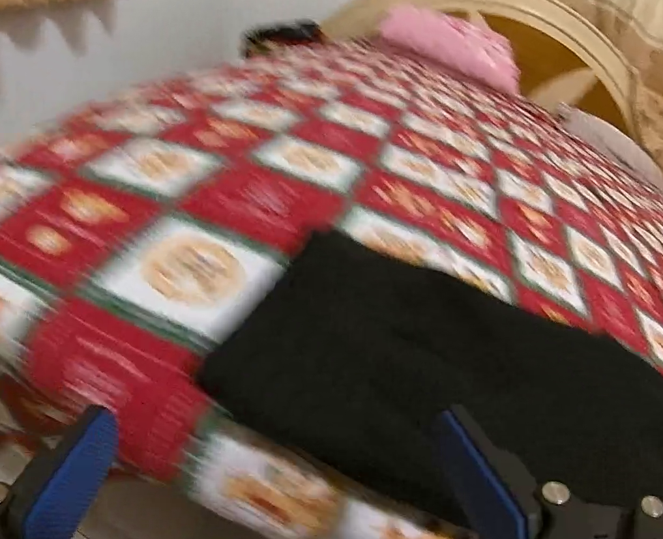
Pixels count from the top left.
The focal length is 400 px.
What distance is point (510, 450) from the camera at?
16.3 cm
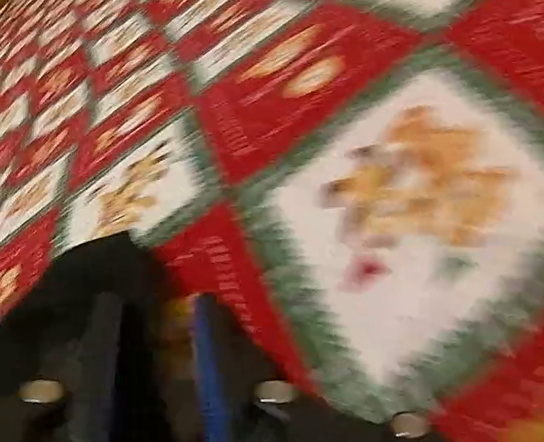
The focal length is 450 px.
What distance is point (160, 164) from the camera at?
20.1 cm
